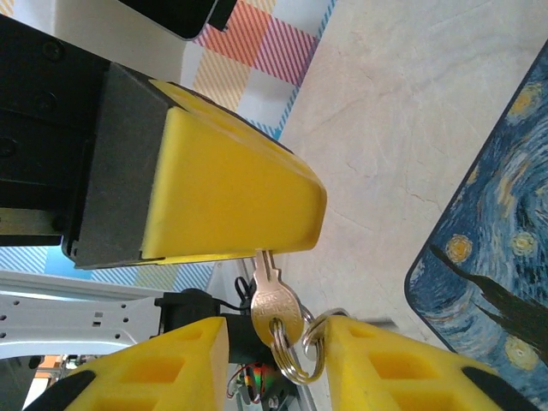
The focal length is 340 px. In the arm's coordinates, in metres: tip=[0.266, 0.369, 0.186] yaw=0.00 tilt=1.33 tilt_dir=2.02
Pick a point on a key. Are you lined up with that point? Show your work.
Key: at (274, 304)
Going straight down, the gripper lands at: (275, 333)
Gap right in the image: about 0.007 m
Gap up in the image: about 0.006 m
Image right, in the arm's axes = (cos(yaw), sin(yaw)) = (cos(0.00), sin(0.00)) = (1.000, 0.000)
Image up, in the arm's axes = (-sin(yaw), cos(yaw)) = (0.000, 1.000)
Move = gap right * image right + gap up * image up = 0.007 * (1.000, 0.000) + 0.006 * (0.000, 1.000) = (0.007, 0.006) m
Goal = tip + move = (0.266, 0.369) + (0.007, 0.006) = (0.273, 0.375) m
Distance to move = sqrt(0.007^2 + 0.006^2) = 0.009 m
Lined up (within 0.02 m)? 0.009 < 0.02, so yes
